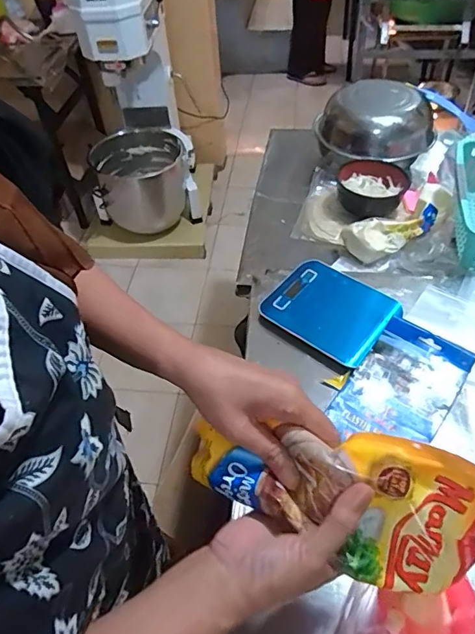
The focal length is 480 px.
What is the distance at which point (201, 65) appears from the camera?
2207mm

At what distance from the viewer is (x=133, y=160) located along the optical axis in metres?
2.043

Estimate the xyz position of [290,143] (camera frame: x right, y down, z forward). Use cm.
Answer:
(24.5, -79.8, 220.1)

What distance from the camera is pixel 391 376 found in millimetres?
597

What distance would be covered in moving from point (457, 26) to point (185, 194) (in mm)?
1380

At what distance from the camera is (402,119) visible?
3.281 feet

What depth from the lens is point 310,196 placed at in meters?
1.041

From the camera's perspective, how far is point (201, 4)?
2029 millimetres

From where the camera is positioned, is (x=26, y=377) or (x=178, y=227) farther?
(x=178, y=227)

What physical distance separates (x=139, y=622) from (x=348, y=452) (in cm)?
17.2

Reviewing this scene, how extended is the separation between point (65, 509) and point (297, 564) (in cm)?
15.2

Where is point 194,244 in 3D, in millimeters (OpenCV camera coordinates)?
(-187, -315, 2071)

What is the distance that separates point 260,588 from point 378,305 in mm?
461

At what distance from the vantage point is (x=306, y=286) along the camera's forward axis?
0.730 meters

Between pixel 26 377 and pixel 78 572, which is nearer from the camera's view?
pixel 26 377

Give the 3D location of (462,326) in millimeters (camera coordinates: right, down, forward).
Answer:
(317, 13, 676)

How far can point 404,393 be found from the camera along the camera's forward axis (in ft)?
1.900

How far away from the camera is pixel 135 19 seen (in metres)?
1.519

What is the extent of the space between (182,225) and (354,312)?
4.940 feet

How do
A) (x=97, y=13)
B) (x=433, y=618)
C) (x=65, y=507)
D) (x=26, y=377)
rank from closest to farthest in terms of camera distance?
(x=26, y=377)
(x=65, y=507)
(x=433, y=618)
(x=97, y=13)

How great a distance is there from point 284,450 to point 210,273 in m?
1.717

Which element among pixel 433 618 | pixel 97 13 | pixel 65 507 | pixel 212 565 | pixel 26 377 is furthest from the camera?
pixel 97 13

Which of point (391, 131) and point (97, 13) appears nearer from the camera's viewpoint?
point (391, 131)
